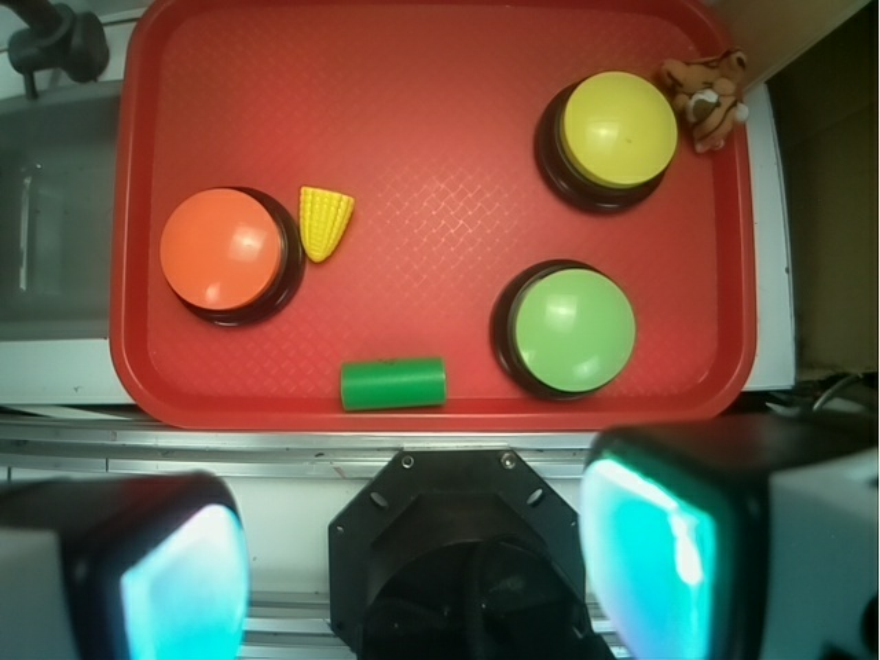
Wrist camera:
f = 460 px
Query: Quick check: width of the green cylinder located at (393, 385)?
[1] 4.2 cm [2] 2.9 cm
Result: 2
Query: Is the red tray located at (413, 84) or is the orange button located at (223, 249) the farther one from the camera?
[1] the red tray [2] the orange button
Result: 1
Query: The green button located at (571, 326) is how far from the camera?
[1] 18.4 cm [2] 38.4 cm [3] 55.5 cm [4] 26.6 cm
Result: 4
